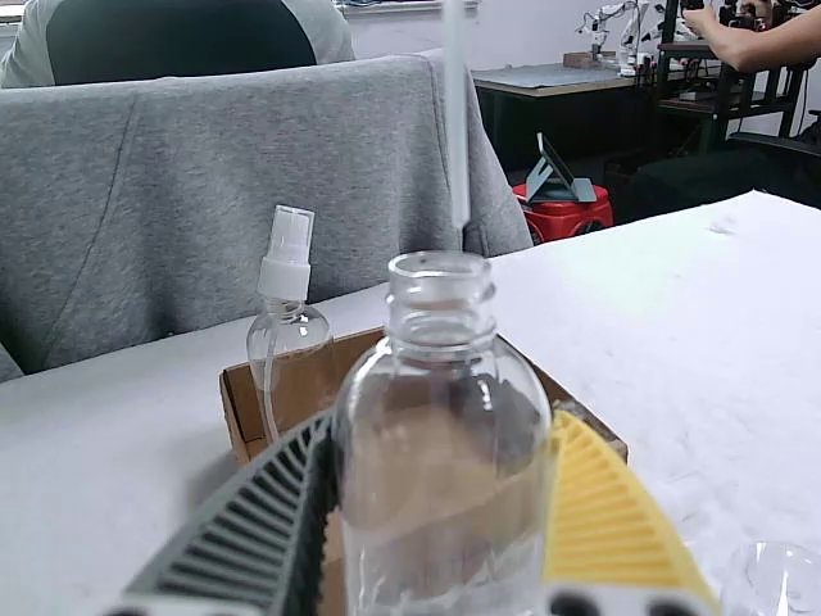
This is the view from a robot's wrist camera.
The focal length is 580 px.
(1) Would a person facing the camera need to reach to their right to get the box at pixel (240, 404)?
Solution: yes
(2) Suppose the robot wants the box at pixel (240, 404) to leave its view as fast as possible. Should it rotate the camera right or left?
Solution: right
